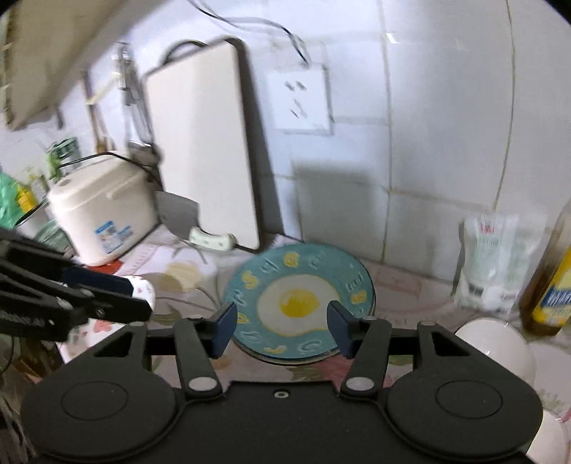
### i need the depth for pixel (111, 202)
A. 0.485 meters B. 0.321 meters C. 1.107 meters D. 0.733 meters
A

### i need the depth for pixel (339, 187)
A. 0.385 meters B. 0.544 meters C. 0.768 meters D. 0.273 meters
A

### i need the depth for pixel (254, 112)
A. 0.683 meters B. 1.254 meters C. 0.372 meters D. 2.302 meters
C

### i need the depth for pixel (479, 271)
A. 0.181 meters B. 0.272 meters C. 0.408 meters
B

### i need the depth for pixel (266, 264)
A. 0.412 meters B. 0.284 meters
A

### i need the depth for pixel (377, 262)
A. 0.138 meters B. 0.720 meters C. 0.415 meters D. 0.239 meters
C

